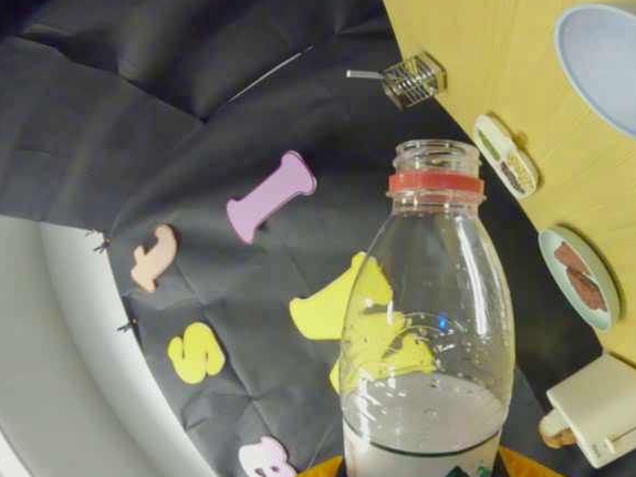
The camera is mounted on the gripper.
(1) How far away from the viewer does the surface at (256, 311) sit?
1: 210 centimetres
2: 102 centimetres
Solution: 2: 102 centimetres
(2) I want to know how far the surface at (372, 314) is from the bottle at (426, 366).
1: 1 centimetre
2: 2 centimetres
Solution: 2: 2 centimetres
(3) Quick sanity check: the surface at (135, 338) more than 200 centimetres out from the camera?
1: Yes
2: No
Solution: 2: No
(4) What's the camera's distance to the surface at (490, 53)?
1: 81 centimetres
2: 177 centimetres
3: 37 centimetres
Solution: 3: 37 centimetres
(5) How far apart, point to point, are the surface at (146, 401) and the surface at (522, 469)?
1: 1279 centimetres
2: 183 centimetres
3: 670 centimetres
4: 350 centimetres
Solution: 2: 183 centimetres
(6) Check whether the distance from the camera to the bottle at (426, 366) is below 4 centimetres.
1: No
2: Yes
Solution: 1: No
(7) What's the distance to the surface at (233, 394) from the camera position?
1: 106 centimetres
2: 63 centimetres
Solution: 1: 106 centimetres
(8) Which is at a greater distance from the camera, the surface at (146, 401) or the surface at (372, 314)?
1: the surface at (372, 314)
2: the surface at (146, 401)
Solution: 2: the surface at (146, 401)
